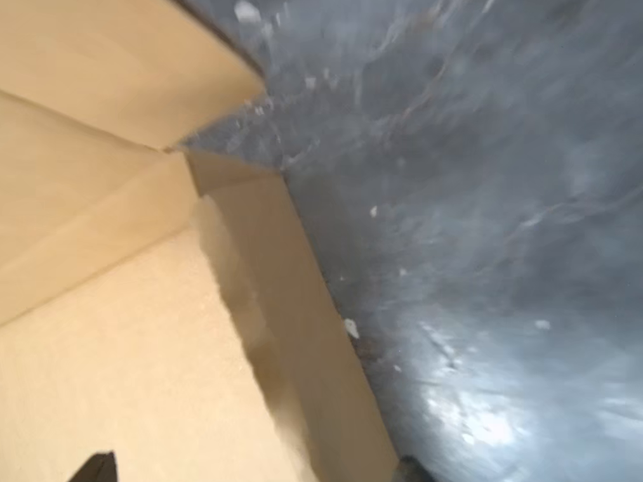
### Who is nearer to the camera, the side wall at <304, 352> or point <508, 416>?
The side wall at <304, 352>

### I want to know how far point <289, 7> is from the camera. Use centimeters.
13.6 cm

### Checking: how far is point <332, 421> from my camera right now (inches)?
4.6 in

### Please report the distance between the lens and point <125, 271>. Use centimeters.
17.2 cm

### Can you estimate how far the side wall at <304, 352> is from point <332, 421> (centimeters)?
1.9 cm

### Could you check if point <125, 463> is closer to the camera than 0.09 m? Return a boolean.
False

